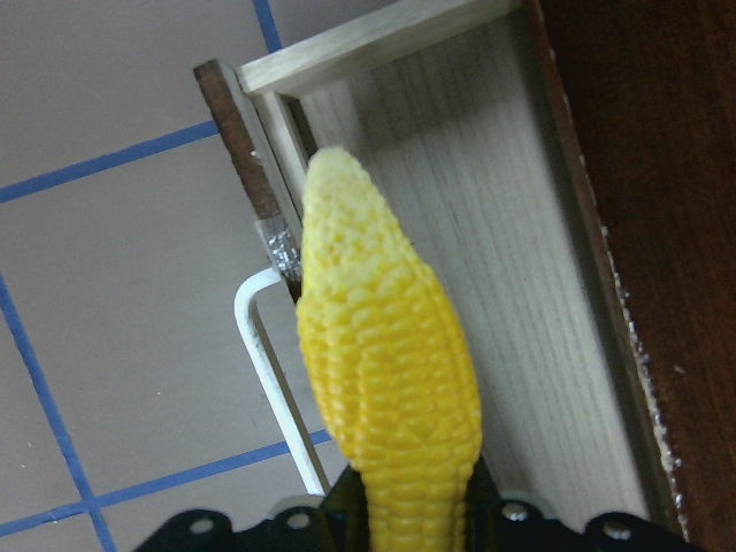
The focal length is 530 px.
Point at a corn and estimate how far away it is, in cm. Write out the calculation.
Position in the image: (386, 359)
Opposite edges: (309, 374), (461, 329)
Apparent size = √((461 − 309)² + (374 − 329)²) = 159 px
True size ≈ 4.1 cm
Depth = focal length × true size ÷ apparent size = 530 × 4.1 ÷ 159 = 13.7 cm
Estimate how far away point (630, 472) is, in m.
0.287
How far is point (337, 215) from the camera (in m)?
0.138
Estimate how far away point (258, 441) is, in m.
0.413
